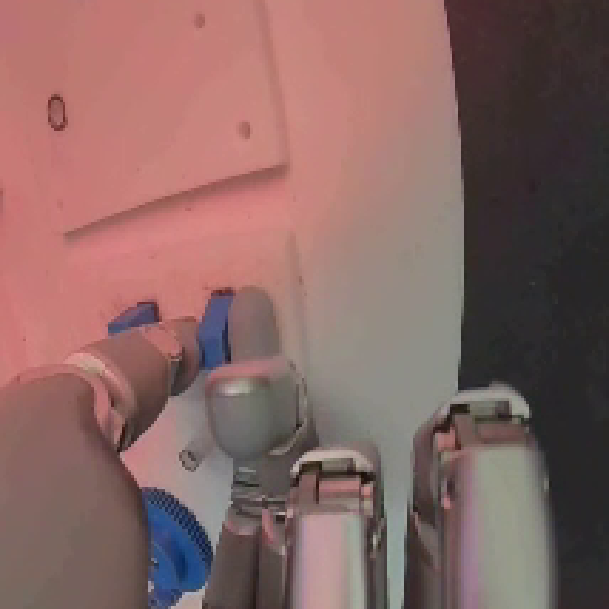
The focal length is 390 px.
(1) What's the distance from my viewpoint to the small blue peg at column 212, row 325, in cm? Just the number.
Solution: 12.0
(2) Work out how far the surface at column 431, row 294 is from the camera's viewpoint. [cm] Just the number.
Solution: 12.1
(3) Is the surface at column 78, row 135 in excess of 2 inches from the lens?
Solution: yes
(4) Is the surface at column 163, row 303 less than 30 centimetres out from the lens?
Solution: yes
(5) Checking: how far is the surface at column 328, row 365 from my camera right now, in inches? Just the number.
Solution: 5.4
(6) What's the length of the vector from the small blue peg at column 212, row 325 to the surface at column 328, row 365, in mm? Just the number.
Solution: 42
